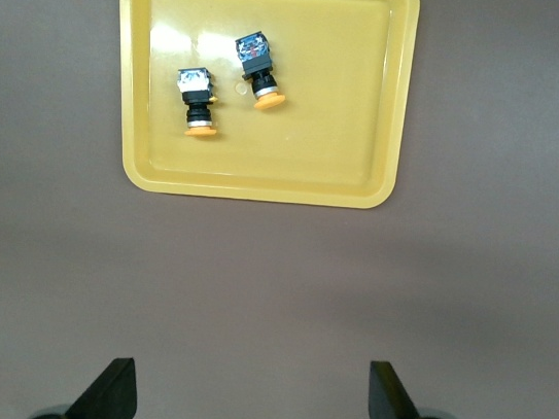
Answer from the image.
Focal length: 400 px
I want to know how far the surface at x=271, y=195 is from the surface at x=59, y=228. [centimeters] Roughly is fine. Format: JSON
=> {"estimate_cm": 29}
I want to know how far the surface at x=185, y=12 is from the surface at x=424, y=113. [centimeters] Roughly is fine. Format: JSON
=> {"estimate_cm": 31}
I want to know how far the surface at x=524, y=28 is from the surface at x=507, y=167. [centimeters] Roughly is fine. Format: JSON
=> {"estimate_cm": 16}
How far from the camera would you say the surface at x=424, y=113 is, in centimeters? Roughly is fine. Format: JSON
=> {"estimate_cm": 49}
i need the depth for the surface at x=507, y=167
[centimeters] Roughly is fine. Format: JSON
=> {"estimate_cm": 50}
